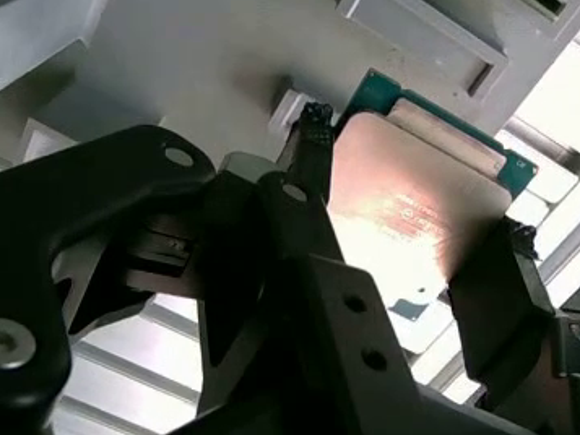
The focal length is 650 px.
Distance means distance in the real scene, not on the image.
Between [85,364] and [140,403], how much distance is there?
35mm

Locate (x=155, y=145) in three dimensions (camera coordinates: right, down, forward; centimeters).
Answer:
(-2.2, -1.2, 11.0)

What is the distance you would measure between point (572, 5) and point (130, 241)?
0.153m

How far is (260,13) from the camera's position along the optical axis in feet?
0.731

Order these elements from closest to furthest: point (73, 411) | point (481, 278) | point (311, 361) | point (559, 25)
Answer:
point (311, 361) → point (481, 278) → point (559, 25) → point (73, 411)

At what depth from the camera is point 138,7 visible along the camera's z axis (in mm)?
227

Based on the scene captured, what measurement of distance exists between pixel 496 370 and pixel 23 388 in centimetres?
9.3

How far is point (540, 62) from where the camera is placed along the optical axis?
0.717ft

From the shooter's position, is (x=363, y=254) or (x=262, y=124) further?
(x=262, y=124)

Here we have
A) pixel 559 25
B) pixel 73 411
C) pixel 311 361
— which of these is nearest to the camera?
pixel 311 361

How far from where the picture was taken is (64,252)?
0.085 meters

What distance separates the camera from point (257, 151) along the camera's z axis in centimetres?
24.9

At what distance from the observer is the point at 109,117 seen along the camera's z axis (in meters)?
0.233

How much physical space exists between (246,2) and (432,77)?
0.068m

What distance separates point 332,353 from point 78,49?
0.640 feet

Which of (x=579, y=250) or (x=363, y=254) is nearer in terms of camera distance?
(x=363, y=254)

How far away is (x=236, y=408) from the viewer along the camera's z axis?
7.5 cm

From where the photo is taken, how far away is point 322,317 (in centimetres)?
8.0

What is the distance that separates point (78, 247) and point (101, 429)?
28.8cm

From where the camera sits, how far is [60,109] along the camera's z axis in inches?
8.68

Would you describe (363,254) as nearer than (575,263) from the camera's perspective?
Yes

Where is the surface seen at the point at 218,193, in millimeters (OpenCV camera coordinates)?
(-12, -4, 112)

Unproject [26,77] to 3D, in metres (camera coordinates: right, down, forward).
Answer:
(-0.094, -0.050, 0.245)
